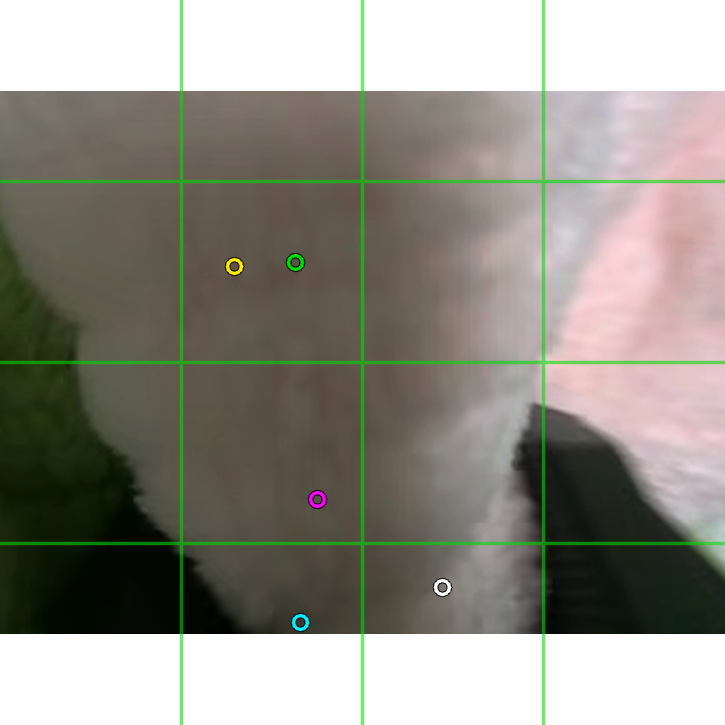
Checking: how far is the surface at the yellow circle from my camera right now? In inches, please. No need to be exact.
Approximately 2in.
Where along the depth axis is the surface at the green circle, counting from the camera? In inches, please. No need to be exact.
Approximately 2in.
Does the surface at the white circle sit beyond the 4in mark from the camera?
No.
